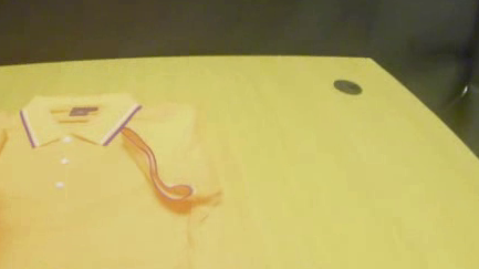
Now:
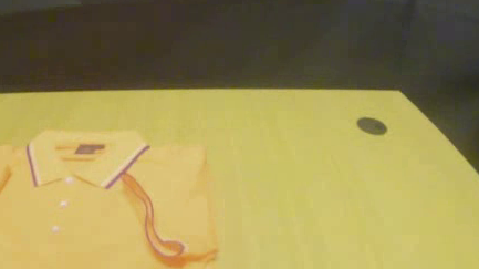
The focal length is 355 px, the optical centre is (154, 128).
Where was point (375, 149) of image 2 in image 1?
[354, 108]
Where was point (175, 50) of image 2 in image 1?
[157, 20]
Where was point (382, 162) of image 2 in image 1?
[362, 119]
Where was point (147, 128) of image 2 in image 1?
[136, 91]
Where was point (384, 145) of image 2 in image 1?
[361, 104]
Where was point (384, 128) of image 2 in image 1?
[359, 89]
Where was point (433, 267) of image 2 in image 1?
[422, 207]
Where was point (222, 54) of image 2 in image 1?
[203, 24]
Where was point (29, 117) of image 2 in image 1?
[16, 88]
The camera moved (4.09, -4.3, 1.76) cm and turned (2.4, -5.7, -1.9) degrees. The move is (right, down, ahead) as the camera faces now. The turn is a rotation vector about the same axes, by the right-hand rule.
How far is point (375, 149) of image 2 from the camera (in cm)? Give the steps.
In image 1: (354, 108)
Lens distortion: too large to triangulate
Depth ≈ 47.0 cm
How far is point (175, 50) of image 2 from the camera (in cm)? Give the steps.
In image 1: (157, 20)
Lens distortion: too large to triangulate
Depth ≈ 65.4 cm
